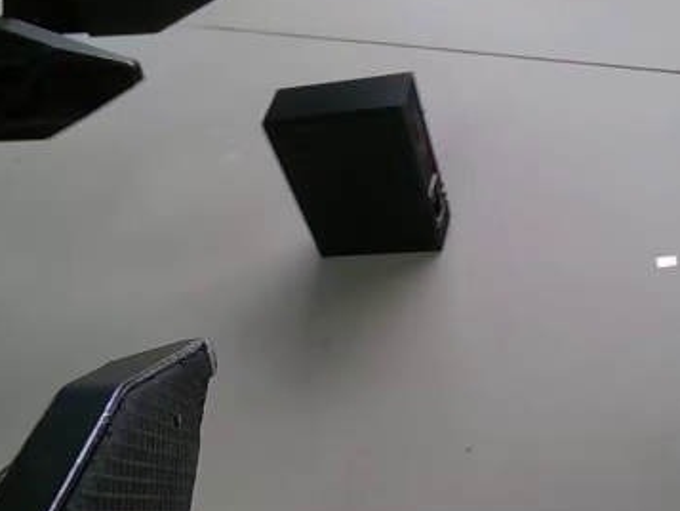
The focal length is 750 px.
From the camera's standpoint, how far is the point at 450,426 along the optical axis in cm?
19.1

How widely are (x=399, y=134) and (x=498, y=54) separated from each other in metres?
0.145

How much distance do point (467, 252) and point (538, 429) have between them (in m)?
0.079

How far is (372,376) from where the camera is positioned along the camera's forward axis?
8.50 inches

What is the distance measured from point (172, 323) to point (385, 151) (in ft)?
0.319

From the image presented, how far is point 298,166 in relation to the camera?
0.242 metres

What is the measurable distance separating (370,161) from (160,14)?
9.6 centimetres

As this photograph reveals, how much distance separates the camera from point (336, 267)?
261 mm

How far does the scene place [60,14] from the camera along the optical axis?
269mm

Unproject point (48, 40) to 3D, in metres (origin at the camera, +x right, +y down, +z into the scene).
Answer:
(-0.072, -0.053, 0.198)

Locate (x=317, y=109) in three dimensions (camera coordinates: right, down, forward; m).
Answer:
(-0.006, -0.043, 0.230)

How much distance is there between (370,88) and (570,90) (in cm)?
10.8

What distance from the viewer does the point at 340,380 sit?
219mm

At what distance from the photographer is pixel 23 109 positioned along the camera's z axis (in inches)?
8.24

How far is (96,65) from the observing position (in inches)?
7.90

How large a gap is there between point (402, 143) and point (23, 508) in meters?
0.179

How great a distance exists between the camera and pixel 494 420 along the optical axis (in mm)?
187

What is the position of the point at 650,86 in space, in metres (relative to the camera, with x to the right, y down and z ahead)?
(0.119, -0.065, 0.283)
